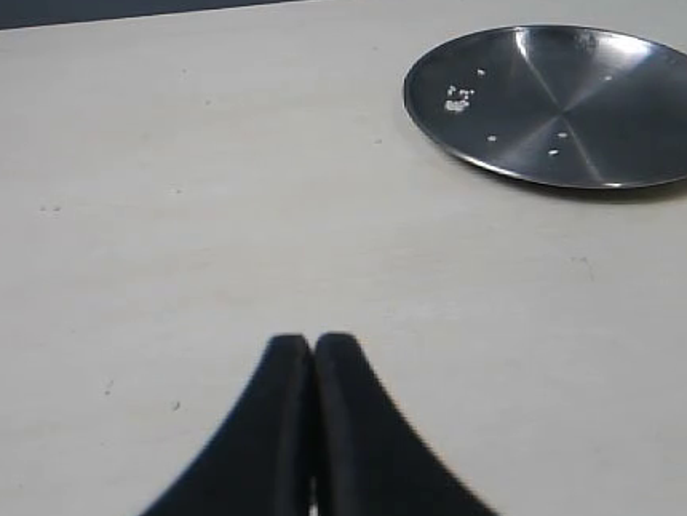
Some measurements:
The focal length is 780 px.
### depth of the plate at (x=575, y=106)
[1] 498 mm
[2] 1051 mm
1

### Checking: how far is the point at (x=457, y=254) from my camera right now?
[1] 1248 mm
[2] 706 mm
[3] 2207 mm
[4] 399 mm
4

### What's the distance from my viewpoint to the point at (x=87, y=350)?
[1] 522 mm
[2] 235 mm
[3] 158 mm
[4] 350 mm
4

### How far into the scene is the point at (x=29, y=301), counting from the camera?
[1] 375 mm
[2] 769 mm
1

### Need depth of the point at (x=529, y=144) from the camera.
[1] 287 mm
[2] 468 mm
2

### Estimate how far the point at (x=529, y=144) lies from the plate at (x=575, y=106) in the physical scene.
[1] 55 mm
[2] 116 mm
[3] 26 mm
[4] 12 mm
1

